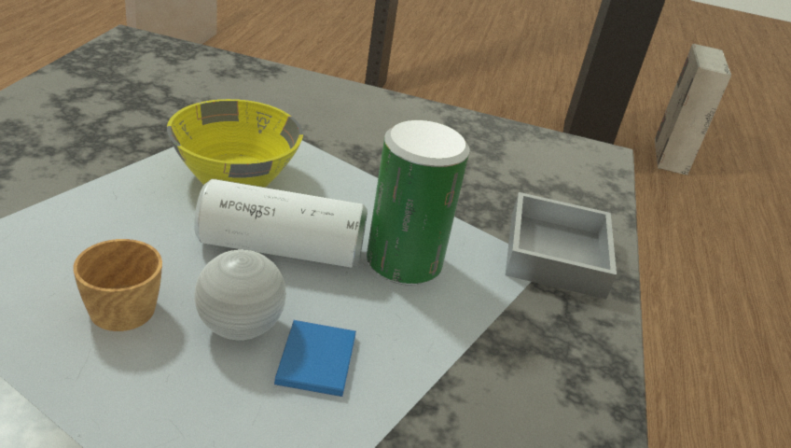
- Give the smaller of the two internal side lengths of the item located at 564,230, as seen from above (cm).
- 7.9cm
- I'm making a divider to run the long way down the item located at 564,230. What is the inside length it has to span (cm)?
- 8.8cm
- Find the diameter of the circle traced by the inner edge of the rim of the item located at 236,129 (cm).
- 11.5cm
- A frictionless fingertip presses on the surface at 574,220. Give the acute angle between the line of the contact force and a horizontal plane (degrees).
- 0 degrees
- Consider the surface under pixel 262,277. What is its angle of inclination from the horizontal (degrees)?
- 36 degrees
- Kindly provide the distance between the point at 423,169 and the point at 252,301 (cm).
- 15.5cm
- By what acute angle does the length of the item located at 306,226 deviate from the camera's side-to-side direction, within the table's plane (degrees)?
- 5 degrees
